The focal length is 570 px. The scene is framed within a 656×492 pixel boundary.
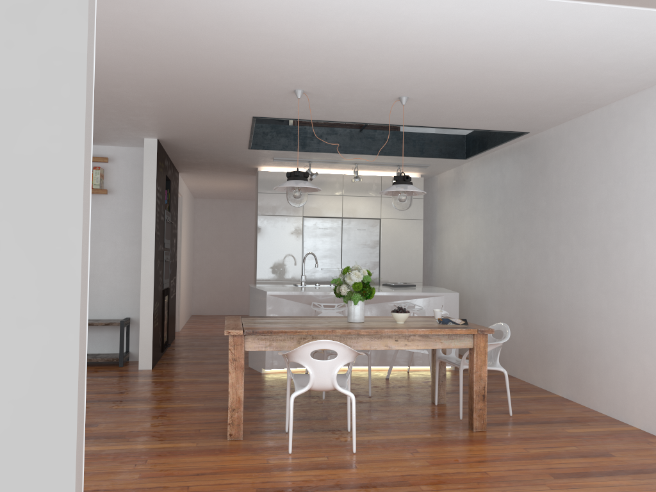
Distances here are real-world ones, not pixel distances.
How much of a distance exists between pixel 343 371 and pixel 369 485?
3.13 meters

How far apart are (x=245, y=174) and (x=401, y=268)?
9.13 ft

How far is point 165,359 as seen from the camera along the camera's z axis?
679 centimetres

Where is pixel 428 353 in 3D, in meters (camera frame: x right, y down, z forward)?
(1.03, 1.11, 5.82)

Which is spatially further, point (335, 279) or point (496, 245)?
point (496, 245)

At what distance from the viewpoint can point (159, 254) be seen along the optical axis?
258 inches

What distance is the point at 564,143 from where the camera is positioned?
5.22 metres

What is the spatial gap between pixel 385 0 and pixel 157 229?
14.0 feet

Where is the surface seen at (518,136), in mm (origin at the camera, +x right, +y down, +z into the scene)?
(1945, -1114, 5797)

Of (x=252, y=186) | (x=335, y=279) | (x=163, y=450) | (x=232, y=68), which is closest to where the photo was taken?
(x=163, y=450)

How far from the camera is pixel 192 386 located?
5.35m

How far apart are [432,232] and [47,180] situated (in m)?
7.22

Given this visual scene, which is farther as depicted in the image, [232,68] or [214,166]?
[214,166]

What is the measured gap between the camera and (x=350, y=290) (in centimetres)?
426

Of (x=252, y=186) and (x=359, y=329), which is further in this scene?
(x=252, y=186)

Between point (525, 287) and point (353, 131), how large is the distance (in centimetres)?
270

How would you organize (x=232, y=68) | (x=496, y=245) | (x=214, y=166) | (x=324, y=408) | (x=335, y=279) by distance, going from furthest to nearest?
(x=214, y=166)
(x=496, y=245)
(x=324, y=408)
(x=335, y=279)
(x=232, y=68)

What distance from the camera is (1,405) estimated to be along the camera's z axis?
5.92 feet

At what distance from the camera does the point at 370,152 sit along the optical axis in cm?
690

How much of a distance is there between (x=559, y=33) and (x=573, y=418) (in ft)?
9.50

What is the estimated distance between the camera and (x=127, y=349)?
662 centimetres

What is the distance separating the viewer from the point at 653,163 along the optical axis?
410 cm

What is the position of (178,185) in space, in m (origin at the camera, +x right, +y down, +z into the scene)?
(-2.26, -0.92, 8.59)
